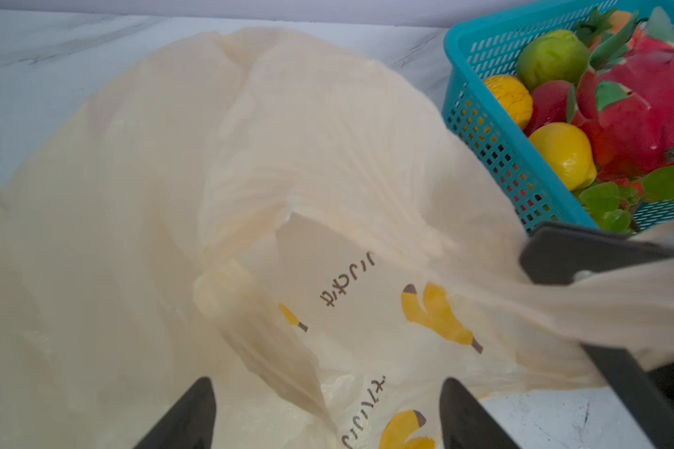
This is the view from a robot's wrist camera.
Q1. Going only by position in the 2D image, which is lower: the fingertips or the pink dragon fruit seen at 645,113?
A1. the fingertips

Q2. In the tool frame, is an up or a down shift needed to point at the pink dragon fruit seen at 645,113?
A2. up

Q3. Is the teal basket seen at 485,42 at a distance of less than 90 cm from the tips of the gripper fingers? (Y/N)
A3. Y

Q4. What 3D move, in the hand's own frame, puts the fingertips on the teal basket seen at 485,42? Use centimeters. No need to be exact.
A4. 16 to the right, 9 up, 31 forward

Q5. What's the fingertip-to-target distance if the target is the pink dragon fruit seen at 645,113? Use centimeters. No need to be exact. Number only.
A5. 30

